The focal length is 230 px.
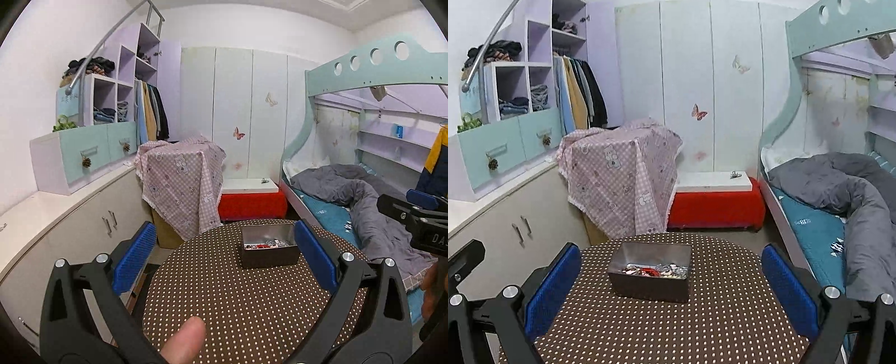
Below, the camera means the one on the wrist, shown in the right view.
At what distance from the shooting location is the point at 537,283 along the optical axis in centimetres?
7.5

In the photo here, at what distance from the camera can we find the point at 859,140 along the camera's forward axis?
5.005ft

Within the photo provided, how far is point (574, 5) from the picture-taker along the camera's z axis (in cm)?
127.9

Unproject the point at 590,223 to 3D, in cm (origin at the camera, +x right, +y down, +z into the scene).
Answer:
(-51.3, 25.8, 134.2)

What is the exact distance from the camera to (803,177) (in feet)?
4.218

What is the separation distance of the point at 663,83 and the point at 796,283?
69.90 inches

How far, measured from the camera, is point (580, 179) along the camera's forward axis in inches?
47.95

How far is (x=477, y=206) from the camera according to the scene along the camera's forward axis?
637mm

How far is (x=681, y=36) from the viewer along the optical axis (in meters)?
1.485

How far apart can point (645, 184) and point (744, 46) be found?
1.303 metres

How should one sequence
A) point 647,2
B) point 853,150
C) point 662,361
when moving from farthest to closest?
1. point 853,150
2. point 647,2
3. point 662,361

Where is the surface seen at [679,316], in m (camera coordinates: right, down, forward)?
(0.013, 0.229, 0.336)

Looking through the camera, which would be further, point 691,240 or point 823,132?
point 823,132

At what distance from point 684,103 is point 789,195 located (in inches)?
40.71

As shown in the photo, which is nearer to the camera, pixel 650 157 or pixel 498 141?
pixel 498 141

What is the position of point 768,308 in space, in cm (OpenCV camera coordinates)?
(17.0, 22.1, 32.6)

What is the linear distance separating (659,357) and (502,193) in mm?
864

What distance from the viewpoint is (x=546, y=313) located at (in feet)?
0.232

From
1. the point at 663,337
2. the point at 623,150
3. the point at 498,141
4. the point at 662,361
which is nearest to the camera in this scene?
the point at 662,361

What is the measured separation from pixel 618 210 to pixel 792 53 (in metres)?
1.684

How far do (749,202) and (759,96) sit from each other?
2.712 ft

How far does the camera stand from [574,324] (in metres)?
0.313

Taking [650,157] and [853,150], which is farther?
[853,150]
